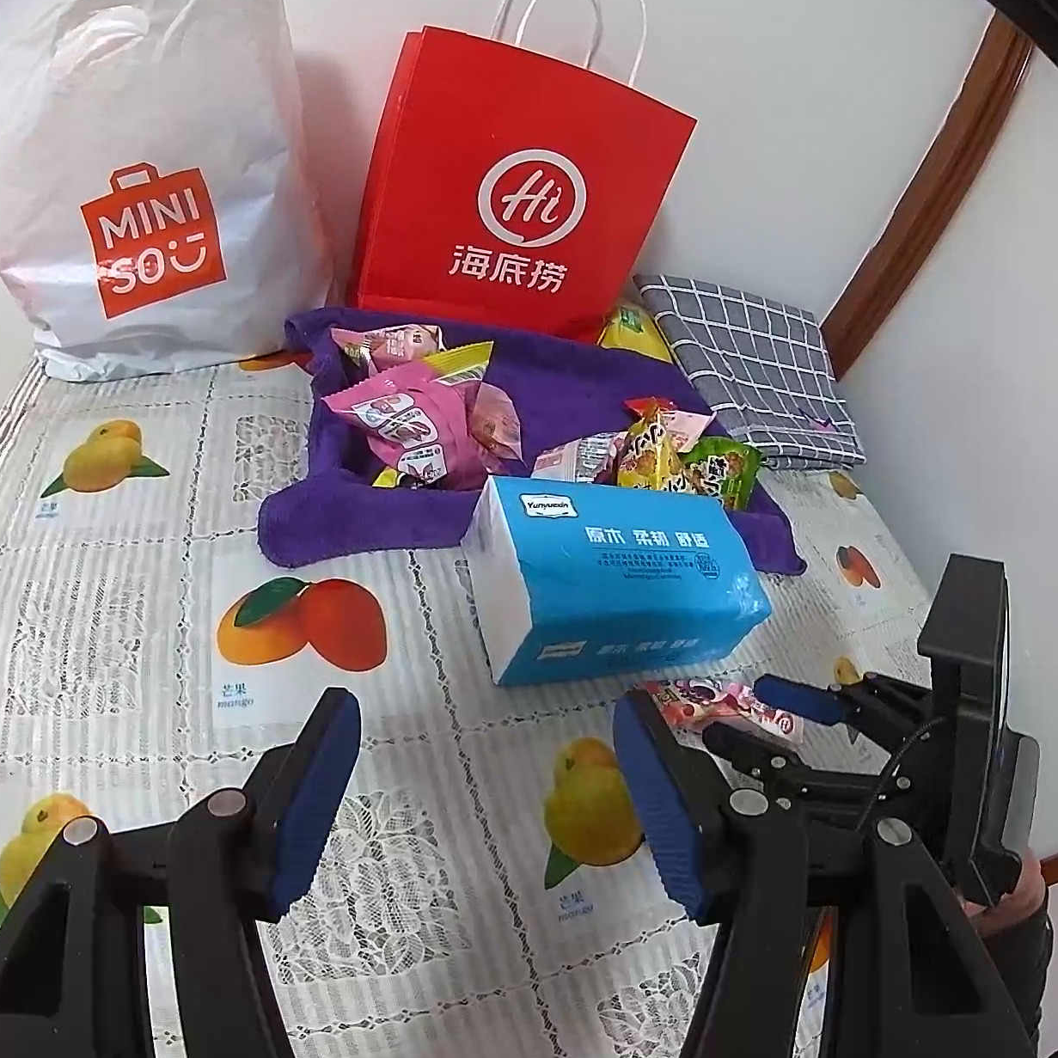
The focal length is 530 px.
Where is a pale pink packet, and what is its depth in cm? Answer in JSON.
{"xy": [378, 349], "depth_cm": 30.4}
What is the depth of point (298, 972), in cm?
14.6
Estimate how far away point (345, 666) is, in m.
0.235
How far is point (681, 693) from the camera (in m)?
0.279
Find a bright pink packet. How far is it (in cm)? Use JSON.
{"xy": [412, 415], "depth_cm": 25.5}
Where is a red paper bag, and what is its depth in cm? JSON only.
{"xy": [517, 174], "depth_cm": 30.6}
